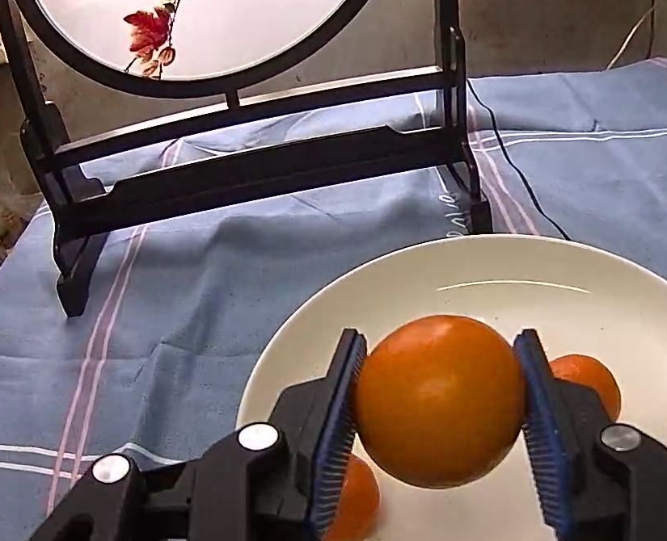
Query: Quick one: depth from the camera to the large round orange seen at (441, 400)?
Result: The camera is 9.0 cm from the large round orange seen at (441, 400).
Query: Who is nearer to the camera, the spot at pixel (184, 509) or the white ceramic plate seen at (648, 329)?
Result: Going with the spot at pixel (184, 509).
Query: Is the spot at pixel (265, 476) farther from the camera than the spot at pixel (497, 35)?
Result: No.
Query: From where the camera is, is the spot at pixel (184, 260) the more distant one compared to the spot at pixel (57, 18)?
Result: Yes.
